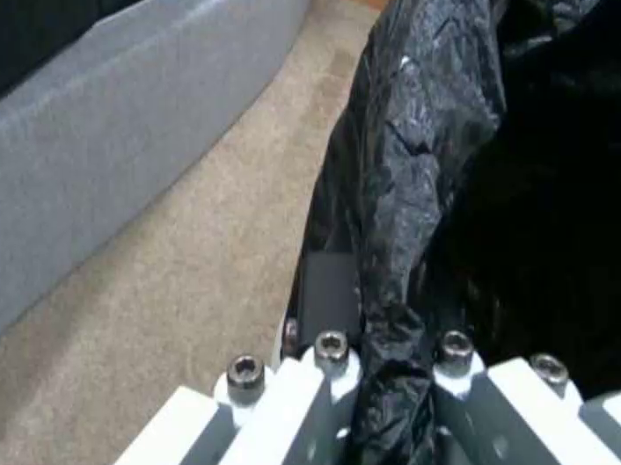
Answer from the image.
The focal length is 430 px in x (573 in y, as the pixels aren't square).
Could you work out the distance between the point at 282,422 and the point at 467,460 (mm)?
Answer:
41
the depth at the point at 208,276 (mm)?
Answer:
533
How much further from the camera does the point at 324,65 appear to be than the point at 274,415 (mm)?
Answer:
783
I want to know how far the point at 282,422 is from the camera. Measure in mm.
Answer:
71
So how far away from us is the point at 183,371 in this picture (mm)?
Answer:
461
Is the point at 305,116 more distant from the camera than 320 mm?
Answer:
Yes.
Depth of the point at 467,460 from the viewer (mm)?
Answer:
86
Next, the distance between the point at 208,276 and the point at 183,371. Measure in mm.
Answer:
101
